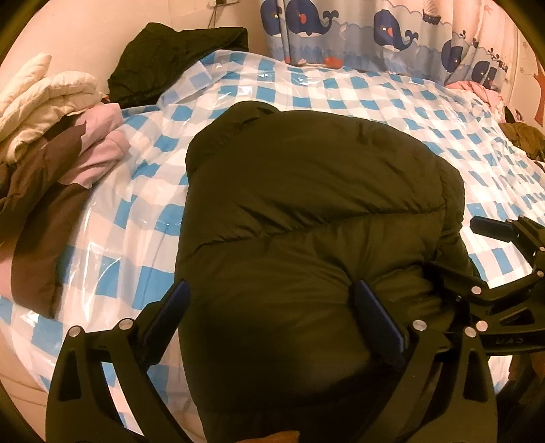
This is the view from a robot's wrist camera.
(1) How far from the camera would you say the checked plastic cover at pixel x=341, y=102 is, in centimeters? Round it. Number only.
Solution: 54
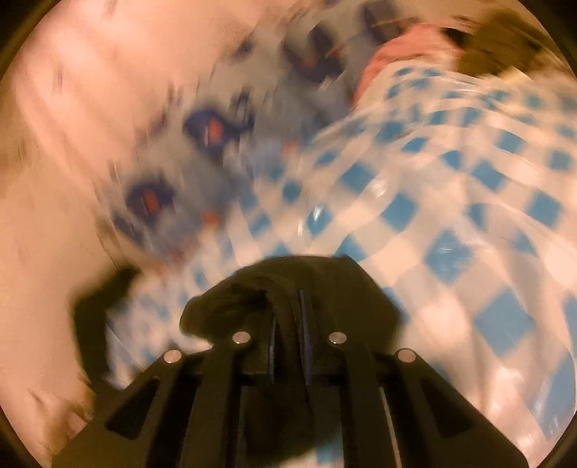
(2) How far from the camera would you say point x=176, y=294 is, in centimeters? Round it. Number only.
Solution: 59
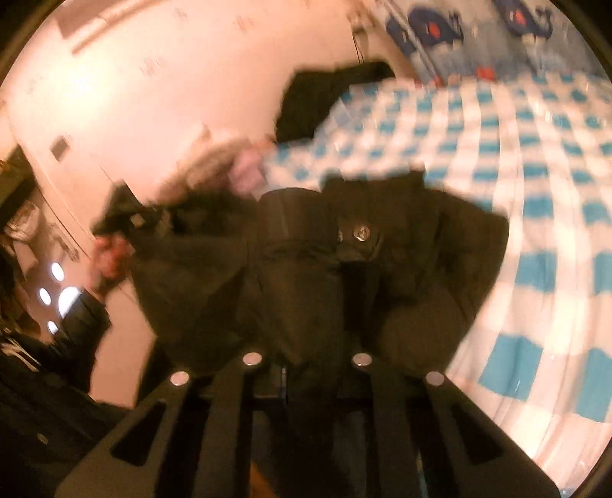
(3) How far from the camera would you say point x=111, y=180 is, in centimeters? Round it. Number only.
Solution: 68
